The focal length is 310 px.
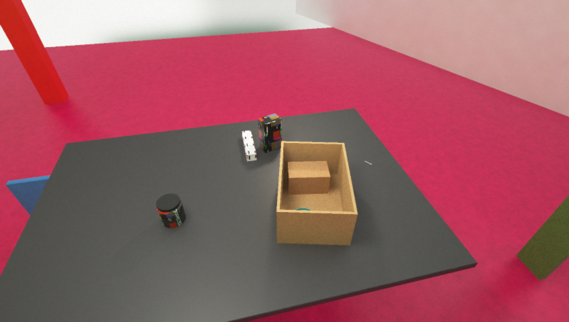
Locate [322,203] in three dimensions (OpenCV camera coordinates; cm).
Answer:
(15.3, 17.2, 124.3)

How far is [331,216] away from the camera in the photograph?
998 millimetres

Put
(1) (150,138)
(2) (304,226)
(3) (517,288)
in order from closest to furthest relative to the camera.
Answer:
(2) (304,226) < (1) (150,138) < (3) (517,288)

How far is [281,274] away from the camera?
1011 millimetres

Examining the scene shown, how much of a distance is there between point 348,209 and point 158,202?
0.680m

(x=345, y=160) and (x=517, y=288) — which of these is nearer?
(x=345, y=160)

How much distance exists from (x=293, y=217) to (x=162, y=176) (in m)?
0.681

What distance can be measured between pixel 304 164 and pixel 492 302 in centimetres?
141.6

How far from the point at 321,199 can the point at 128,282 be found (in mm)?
740

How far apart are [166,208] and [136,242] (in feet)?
0.549

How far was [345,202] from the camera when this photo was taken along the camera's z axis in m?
1.149

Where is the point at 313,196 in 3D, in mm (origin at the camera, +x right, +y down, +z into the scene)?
(120, 148, 1271)

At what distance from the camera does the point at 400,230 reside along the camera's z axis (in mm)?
1148

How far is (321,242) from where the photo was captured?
1.091m

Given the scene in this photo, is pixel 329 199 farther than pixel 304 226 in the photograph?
Yes

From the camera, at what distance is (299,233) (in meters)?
1.063

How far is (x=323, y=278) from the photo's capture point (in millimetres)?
1001

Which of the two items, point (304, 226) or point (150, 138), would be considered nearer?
point (304, 226)

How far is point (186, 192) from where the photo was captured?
1290mm

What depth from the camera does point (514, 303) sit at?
68.30 inches

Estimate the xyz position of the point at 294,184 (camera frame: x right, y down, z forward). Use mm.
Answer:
(42, 93, 1240)

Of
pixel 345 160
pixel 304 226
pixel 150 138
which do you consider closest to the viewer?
pixel 304 226

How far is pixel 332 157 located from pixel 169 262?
0.746 metres
